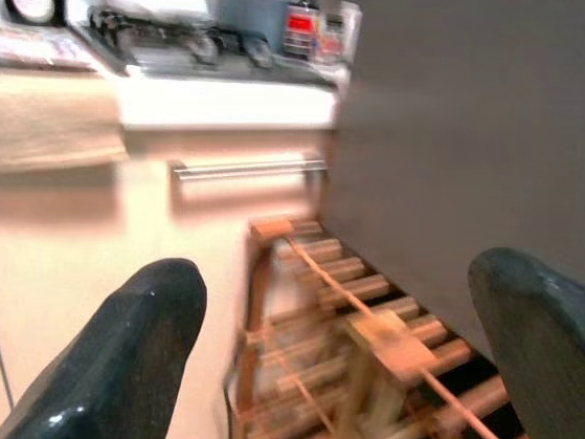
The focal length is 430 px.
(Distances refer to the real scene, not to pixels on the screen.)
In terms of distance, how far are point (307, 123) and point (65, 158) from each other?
0.893 ft

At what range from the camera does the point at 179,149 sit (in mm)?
474

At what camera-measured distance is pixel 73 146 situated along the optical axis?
1.271 feet

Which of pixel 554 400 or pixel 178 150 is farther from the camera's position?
pixel 178 150

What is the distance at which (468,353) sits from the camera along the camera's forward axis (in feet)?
1.31

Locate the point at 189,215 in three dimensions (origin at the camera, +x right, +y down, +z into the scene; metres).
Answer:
(-0.124, -0.005, 0.523)

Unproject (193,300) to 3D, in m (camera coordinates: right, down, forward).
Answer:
(-0.021, 0.017, 0.090)

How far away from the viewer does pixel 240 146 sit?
51.2cm

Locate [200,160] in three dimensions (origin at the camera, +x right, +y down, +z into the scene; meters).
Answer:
(-0.105, -0.067, 0.493)

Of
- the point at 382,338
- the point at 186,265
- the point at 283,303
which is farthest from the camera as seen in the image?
the point at 283,303

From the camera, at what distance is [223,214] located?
549 mm

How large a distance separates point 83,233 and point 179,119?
16.0 centimetres

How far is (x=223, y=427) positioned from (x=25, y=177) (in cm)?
61.5

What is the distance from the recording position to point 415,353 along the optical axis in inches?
15.63

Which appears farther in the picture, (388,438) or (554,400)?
(388,438)

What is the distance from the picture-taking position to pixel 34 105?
357mm

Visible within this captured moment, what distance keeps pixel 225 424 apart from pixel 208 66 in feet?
2.15

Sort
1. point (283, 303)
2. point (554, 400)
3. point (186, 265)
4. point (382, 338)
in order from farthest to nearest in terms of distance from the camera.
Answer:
1. point (283, 303)
2. point (382, 338)
3. point (186, 265)
4. point (554, 400)

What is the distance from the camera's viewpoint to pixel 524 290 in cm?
7.7

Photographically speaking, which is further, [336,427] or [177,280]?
[336,427]

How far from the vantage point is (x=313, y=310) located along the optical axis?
0.63 meters

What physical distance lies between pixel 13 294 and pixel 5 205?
0.11 m

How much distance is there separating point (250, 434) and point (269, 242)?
1.281 feet
